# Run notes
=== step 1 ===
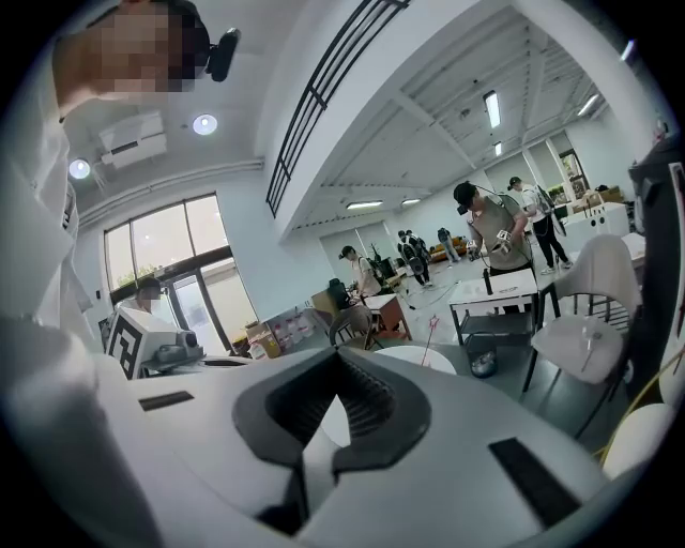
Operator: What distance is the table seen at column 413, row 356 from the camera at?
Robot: 2.0ft
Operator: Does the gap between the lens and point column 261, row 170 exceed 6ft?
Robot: yes
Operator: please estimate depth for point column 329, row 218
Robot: 16.0ft
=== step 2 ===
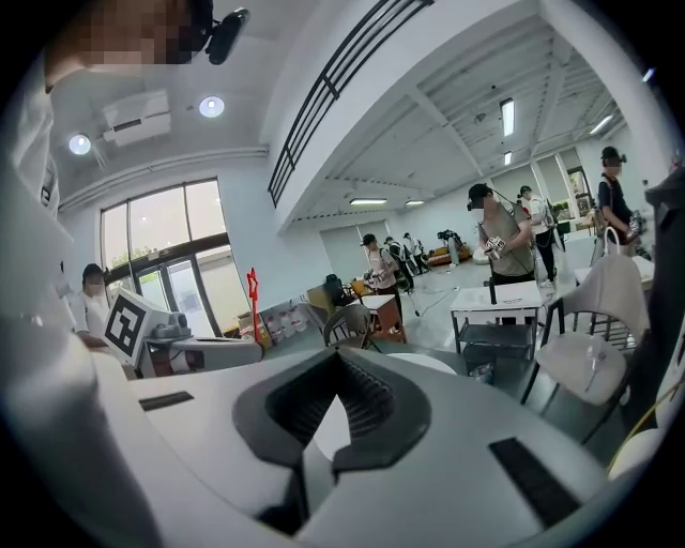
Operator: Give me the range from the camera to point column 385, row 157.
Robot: 8.2ft
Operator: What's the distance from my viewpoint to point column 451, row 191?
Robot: 15.2ft
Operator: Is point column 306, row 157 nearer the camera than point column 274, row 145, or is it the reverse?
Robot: point column 306, row 157
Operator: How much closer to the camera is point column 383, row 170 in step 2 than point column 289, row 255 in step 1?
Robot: 4.2ft
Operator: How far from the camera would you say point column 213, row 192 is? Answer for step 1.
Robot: 11.6ft
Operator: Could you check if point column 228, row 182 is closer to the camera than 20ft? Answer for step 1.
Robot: yes
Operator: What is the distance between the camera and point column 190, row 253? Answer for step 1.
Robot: 10.4ft
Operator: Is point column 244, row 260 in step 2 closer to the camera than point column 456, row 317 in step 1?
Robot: no
